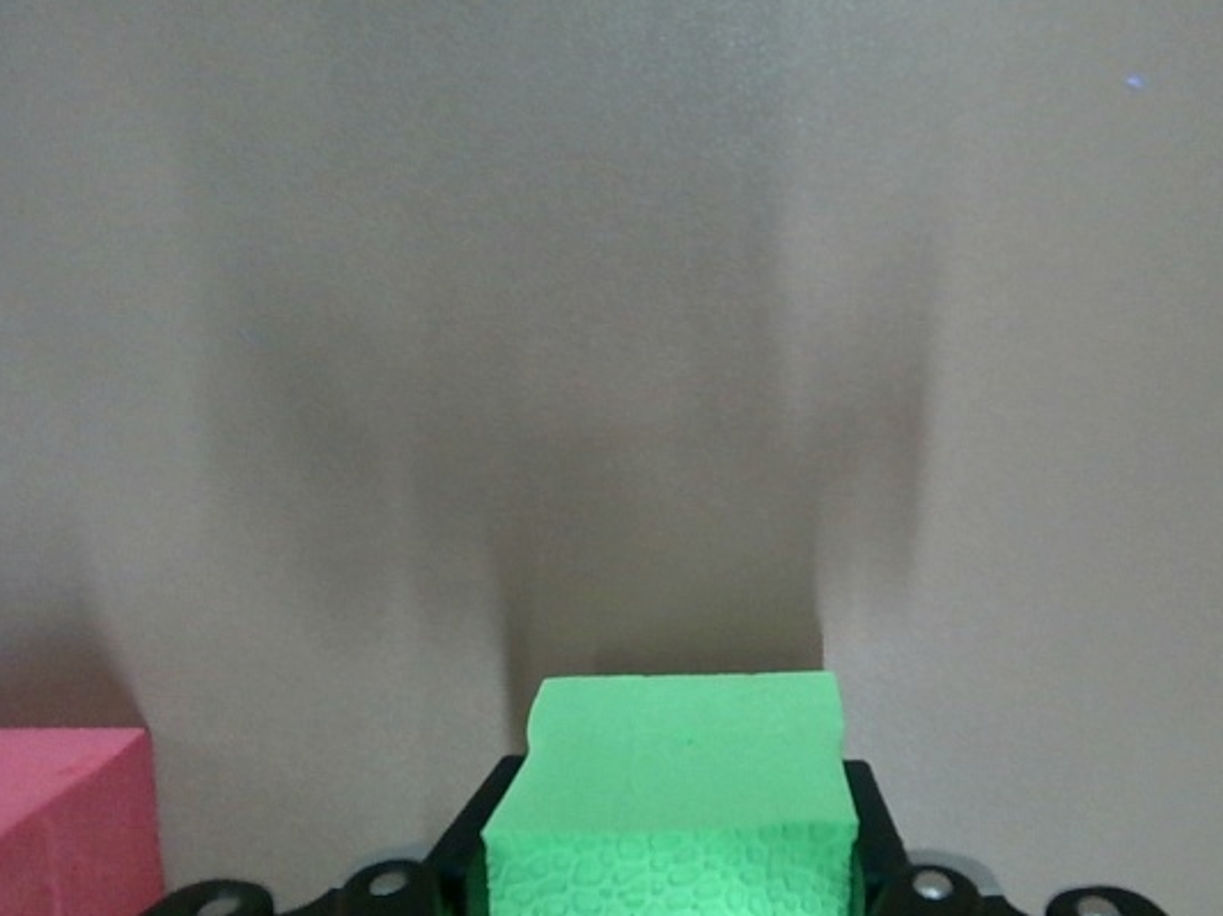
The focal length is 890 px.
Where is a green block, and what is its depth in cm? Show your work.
Pixel: (673, 827)
Endpoints: (489, 856), (850, 856)
Apparent span = 850 - 489 = 361 px
True span ~ 5.0 cm
Depth = focal length * true span / apparent span = 890 * 5.0 / 361 = 12.3 cm
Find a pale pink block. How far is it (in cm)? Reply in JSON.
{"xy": [76, 788], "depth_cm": 16.4}
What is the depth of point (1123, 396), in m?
0.187
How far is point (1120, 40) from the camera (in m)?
0.174
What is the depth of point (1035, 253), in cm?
18.0
